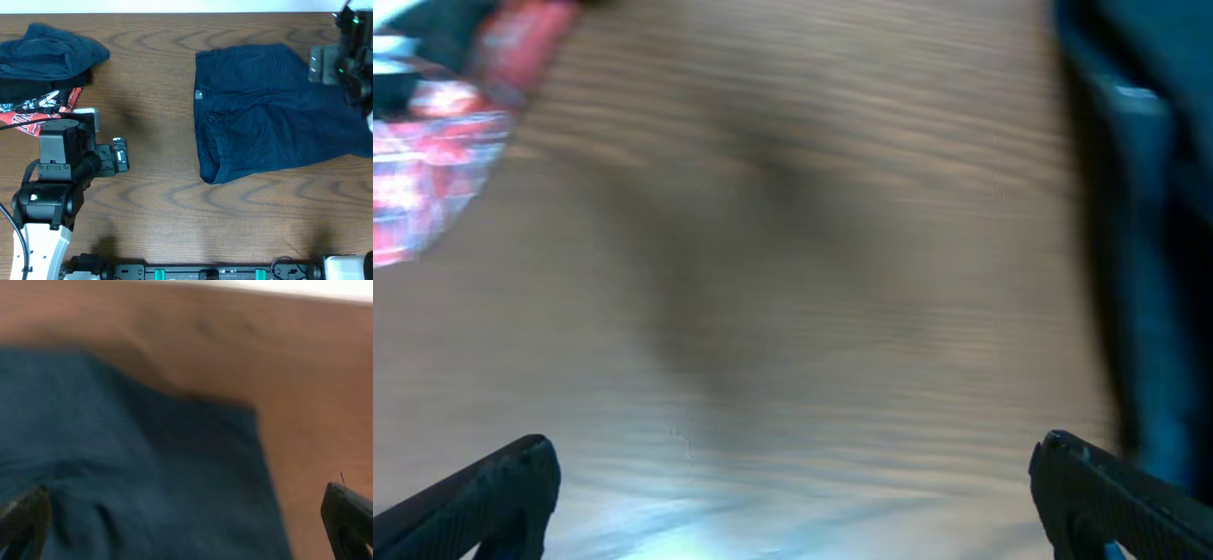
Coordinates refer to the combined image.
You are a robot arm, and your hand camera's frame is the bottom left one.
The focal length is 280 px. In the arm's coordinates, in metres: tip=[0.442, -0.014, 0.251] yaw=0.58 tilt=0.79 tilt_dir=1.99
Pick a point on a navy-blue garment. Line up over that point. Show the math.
Navy-blue garment: at (83, 445)
Spot straight below the gripper: (150, 506)
Error right in the picture ≈ -0.087 m
Error up in the picture ≈ 0.071 m
Picture right, in the arm's axes = (cos(yaw), sin(yaw)) = (cos(0.58), sin(0.58)) = (0.836, 0.548)
Picture up, in the arm's axes = (-sin(yaw), cos(yaw)) = (-0.548, 0.836)
Move = error right × picture right + error up × picture up = -0.087 × (0.836, 0.548) + 0.071 × (-0.548, 0.836) = (-0.112, 0.012) m
New position = tip + move = (0.442, -0.014) + (-0.112, 0.012) = (0.330, -0.002) m
Length of the move = √((-0.112)² + 0.012²) = 0.113 m
Lined up already (within 0.02 m)? 0.113 ≥ 0.02, so no
